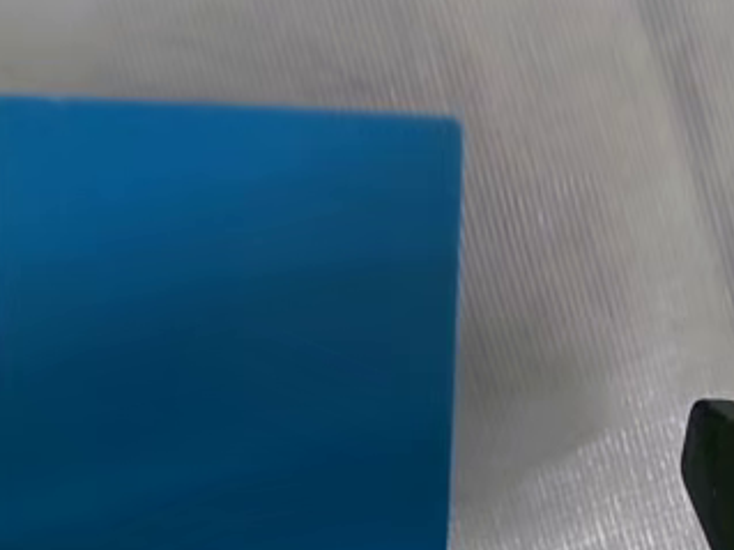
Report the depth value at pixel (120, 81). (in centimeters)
It's 11.0 centimeters away.

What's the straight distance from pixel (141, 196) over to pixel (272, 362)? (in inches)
Somewhere around 0.7 inches.

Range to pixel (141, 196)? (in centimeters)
7.2 centimeters from the camera.

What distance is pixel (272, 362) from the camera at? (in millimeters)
It's roughly 74 millimeters from the lens.

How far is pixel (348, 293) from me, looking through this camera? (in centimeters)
7.5 centimeters, roughly.

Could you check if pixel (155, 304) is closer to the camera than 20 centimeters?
Yes.

